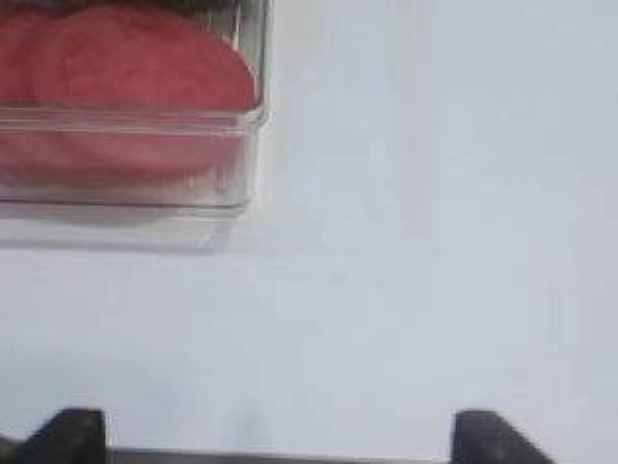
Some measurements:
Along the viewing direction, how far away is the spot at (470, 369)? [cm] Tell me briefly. Roughly 29.9 centimeters from the viewpoint.
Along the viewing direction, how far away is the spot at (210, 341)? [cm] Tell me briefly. Roughly 30.0 centimeters from the viewpoint.
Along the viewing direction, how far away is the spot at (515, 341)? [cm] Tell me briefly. Roughly 30.7 centimeters from the viewpoint.
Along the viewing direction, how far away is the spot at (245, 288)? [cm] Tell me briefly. Roughly 31.4 centimeters from the viewpoint.
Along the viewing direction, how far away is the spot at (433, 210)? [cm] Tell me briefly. Roughly 33.7 centimeters from the viewpoint.
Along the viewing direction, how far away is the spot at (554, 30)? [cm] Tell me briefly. Roughly 39.8 centimeters from the viewpoint.
